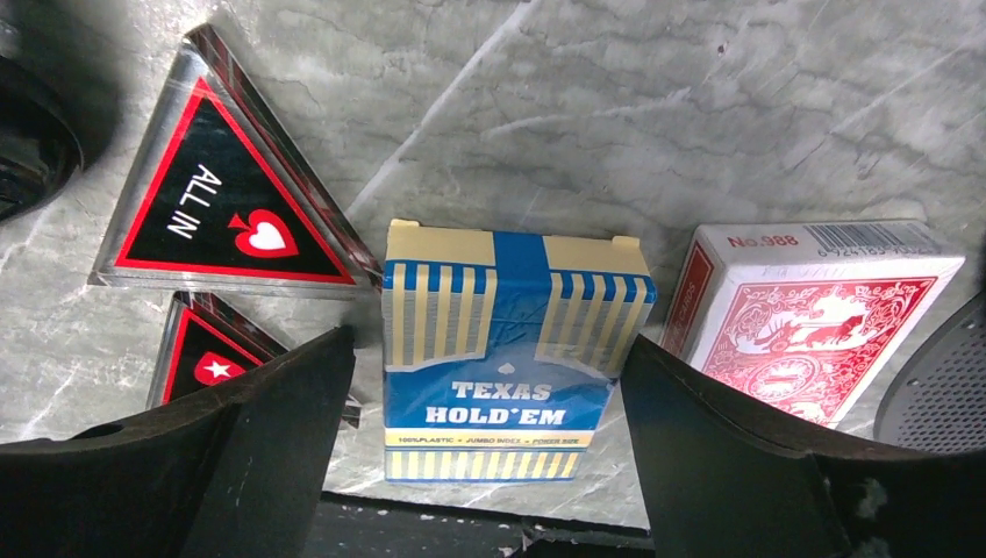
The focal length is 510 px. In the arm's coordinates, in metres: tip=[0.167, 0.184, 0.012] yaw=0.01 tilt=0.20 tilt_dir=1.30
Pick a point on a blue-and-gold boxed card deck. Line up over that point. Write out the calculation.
Blue-and-gold boxed card deck: pixel (512, 360)
Where the gripper would land: (482, 339)
Error right in the image: about 0.008 m
Error up in the image: about 0.009 m (measured in the arm's xy plane; from this camera angle, the point appears below the landing spot)
Image right, in the arm's axes = (cos(yaw), sin(yaw)) = (cos(0.01), sin(0.01)) = (1.000, 0.010)
Image up, in the arm's axes = (-sin(yaw), cos(yaw)) = (-0.010, 1.000)
Move = error right * image right + error up * image up = 0.008 * (1.000, 0.010) + 0.009 * (-0.010, 1.000) = (0.008, 0.009) m
New position = tip + move = (0.167, 0.184) + (0.008, 0.009) = (0.175, 0.193) m
Distance to move = sqrt(0.008^2 + 0.009^2) = 0.012 m
Already lined up (within 0.02 m)? 0.012 < 0.02, so yes
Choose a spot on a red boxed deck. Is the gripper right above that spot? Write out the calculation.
Red boxed deck: pixel (814, 314)
Where the gripper would land: (482, 339)
Error right in the image: about 0.090 m
Error up in the image: about 0.015 m
Image right, in the arm's axes = (cos(yaw), sin(yaw)) = (cos(0.01), sin(0.01)) = (1.000, 0.010)
Image up, in the arm's axes = (-sin(yaw), cos(yaw)) = (-0.010, 1.000)
Move = error right * image right + error up * image up = 0.090 * (1.000, 0.010) + 0.015 * (-0.010, 1.000) = (0.090, 0.016) m
New position = tip + move = (0.167, 0.184) + (0.090, 0.016) = (0.257, 0.200) m
Distance to move = sqrt(0.090^2 + 0.016^2) = 0.091 m
Lined up (within 0.02 m)? 0.091 >= 0.02, so no
